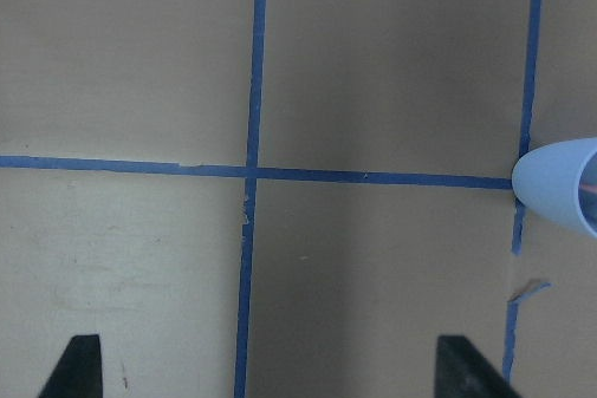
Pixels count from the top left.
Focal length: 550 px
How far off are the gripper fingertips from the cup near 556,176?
33.9 centimetres
